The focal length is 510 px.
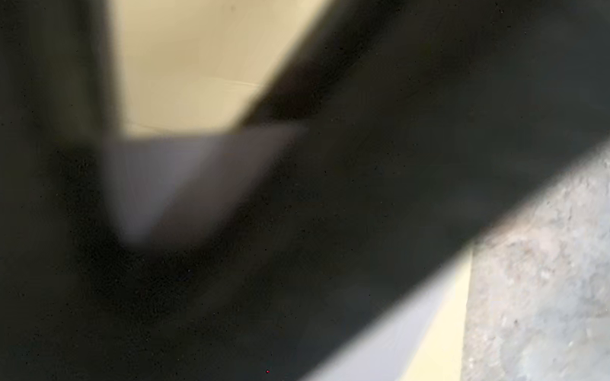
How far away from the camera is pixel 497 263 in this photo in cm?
23.6

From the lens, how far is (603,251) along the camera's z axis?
0.240 m

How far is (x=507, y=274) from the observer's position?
236mm

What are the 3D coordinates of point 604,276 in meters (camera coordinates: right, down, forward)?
(0.130, 0.033, 0.239)

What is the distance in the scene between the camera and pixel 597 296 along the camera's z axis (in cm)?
23.9

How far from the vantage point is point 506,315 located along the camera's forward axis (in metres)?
0.235

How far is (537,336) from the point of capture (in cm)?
23.6

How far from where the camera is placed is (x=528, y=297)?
23.6cm

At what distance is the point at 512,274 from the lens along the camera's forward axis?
0.236m

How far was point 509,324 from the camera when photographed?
0.235 m
